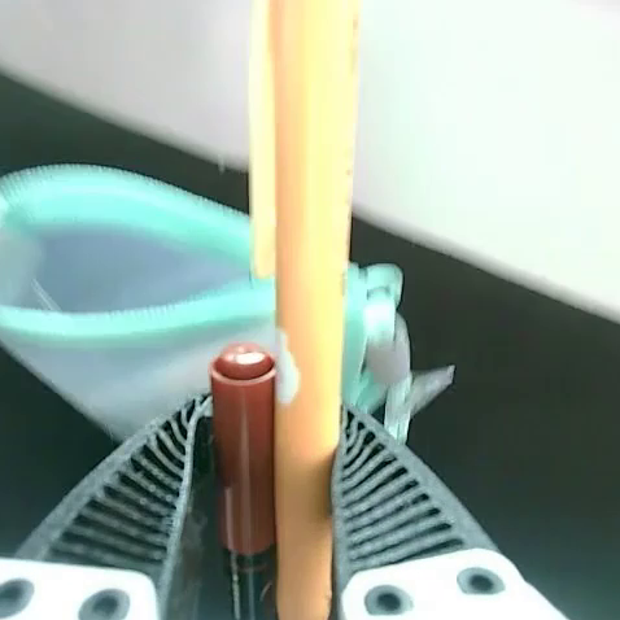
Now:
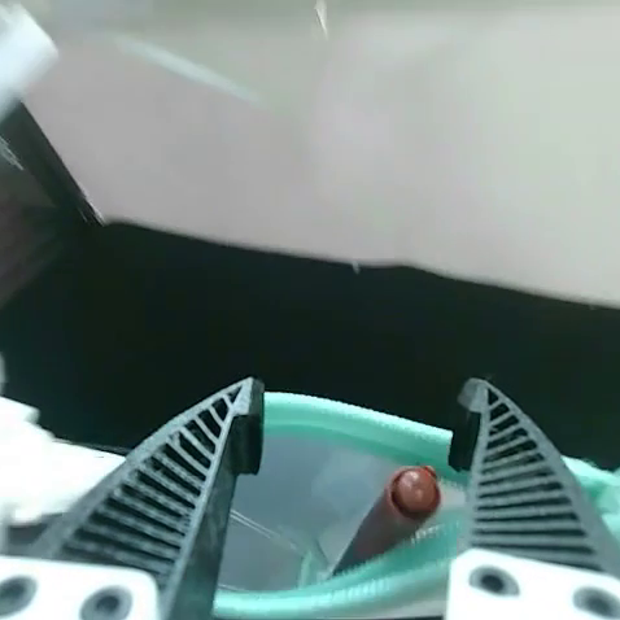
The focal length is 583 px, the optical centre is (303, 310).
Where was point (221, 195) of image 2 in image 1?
[97, 57]
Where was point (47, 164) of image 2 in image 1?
out of view
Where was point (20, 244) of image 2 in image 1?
out of view
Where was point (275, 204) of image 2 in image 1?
[153, 82]
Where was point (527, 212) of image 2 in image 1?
[379, 146]
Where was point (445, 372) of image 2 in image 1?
hidden
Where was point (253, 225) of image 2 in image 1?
[126, 99]
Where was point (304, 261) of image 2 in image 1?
[171, 149]
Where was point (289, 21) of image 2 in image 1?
out of view
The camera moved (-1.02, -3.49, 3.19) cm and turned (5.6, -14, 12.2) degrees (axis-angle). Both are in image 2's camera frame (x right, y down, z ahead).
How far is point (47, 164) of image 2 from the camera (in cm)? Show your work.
In image 1: out of view, so can't triangulate
Depth ≈ 63.6 cm
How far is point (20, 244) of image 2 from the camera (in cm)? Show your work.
In image 1: out of view, so can't triangulate
Depth ≈ 64.6 cm
